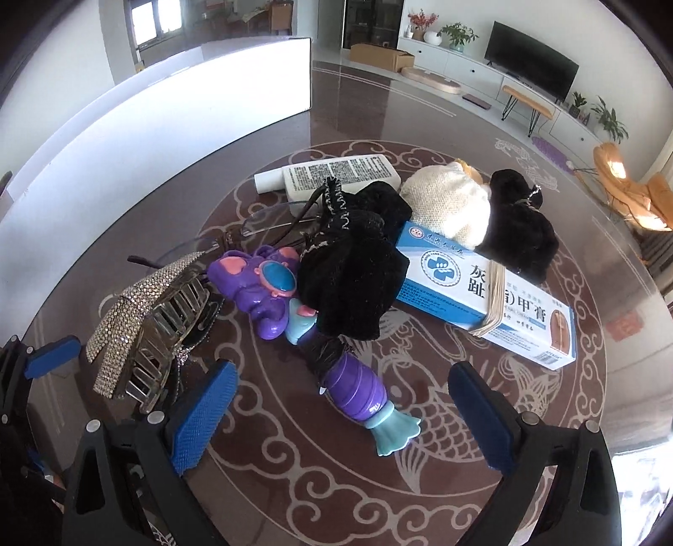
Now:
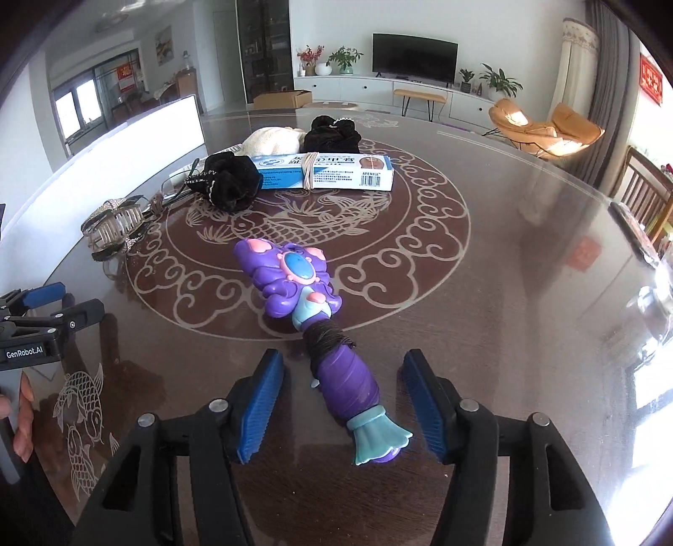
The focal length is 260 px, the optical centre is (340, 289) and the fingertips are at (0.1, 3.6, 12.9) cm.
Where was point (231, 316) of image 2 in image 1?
[371, 544]
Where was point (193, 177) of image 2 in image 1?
[317, 232]
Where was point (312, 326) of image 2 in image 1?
out of view
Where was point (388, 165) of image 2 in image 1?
[573, 346]
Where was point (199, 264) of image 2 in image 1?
[324, 456]
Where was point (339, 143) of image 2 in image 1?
[539, 256]
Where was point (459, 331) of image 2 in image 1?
out of view
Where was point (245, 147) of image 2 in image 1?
[414, 199]
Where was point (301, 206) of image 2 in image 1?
[480, 373]
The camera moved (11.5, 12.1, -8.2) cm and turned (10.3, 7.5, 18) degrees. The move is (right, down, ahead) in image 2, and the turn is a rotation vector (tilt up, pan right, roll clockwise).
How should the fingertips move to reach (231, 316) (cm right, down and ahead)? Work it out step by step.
In image 1: (371, 544)
Lens distortion: too large to triangulate
Depth by eye ≈ 14.6 cm
Right of the camera ≈ -6.6 cm
Down from the camera ≈ 1.7 cm
From the fingertips = (right, down, depth) − fingertips = (-6.6, 1.7, 14.6) − (0.1, 3.6, 12.9) = (-6.7, -1.9, 1.7) cm
If I closed now, would that point be between the fingertips? no
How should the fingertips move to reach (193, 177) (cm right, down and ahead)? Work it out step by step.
In image 1: (317, 232)
Lens distortion: too large to triangulate
Depth by eye ≈ 21.1 cm
Right of the camera ≈ -14.7 cm
Down from the camera ≈ -11.1 cm
From the fingertips = (right, down, depth) − fingertips = (-14.7, -11.1, 21.1) − (0.1, 3.6, 12.9) = (-14.8, -14.7, 8.2) cm
If I closed now, would that point be between the fingertips? no
